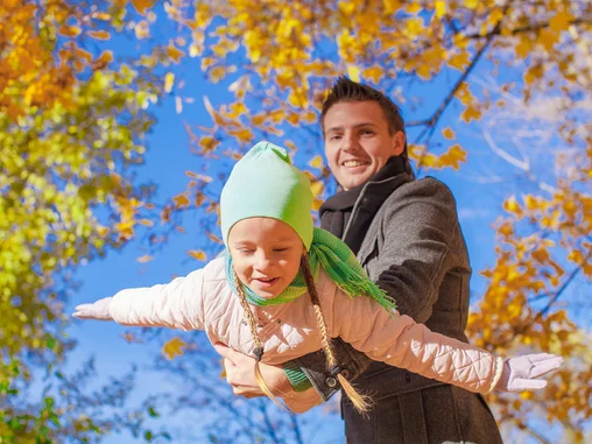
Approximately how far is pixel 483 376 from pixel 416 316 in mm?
183

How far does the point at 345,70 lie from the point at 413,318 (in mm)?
3054

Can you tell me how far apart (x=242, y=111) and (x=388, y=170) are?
238cm

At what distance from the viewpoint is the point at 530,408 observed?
5.52 metres

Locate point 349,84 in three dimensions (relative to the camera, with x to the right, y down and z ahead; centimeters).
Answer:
(15, -38, 195)

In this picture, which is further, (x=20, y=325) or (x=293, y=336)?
(x=20, y=325)

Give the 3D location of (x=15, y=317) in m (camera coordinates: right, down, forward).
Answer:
(-3.10, 1.06, 7.84)

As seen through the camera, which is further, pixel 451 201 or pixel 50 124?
pixel 50 124

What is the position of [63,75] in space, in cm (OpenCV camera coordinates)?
(-158, -100, 481)

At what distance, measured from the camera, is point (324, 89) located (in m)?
4.27

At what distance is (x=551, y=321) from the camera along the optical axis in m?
4.57

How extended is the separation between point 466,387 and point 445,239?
1.18ft

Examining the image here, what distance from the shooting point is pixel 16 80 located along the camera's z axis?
6.21 metres

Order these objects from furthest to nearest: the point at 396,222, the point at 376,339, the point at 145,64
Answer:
the point at 145,64
the point at 396,222
the point at 376,339

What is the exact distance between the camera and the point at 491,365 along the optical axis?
146 cm

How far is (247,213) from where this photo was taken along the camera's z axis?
4.23 feet

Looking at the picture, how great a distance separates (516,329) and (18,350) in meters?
5.68

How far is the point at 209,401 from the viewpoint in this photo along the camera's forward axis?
23.8 feet

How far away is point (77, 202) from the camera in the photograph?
24.3ft

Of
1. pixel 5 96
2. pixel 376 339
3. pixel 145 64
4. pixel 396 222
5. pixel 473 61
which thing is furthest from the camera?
pixel 145 64

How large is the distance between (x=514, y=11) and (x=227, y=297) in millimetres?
4070

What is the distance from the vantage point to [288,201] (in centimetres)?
130

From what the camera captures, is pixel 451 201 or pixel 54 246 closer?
pixel 451 201
